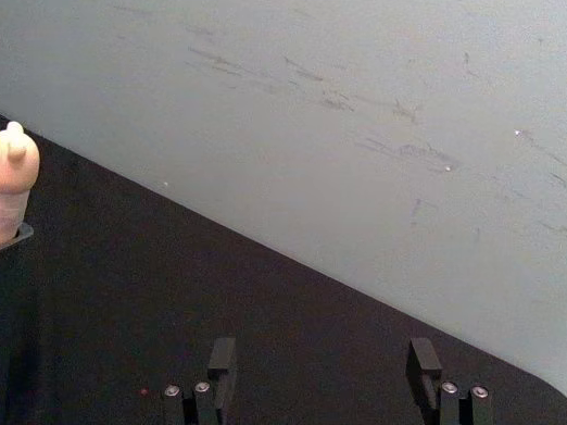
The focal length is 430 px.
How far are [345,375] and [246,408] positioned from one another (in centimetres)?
9.1

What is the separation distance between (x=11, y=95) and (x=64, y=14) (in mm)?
125

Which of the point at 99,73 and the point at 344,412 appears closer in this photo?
the point at 344,412

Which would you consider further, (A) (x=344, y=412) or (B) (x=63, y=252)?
(B) (x=63, y=252)

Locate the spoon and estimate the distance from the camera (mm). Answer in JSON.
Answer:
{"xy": [7, 184], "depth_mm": 147}

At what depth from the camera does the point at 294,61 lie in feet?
1.284

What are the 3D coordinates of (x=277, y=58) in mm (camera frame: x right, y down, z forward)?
(-5, -142, 395)

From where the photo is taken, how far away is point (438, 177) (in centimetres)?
38.7

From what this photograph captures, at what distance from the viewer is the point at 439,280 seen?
0.421 metres

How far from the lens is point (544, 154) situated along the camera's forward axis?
35.2 cm

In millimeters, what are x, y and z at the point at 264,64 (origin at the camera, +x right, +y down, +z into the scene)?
(-17, -138, 402)

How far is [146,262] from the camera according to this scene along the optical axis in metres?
0.380

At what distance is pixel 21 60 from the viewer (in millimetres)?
486

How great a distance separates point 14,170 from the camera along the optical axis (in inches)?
5.75

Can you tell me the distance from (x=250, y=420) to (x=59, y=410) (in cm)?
11.9

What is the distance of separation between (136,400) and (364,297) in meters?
0.233

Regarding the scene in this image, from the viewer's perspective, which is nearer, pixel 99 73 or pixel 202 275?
pixel 202 275

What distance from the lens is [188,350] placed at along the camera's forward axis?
320 mm
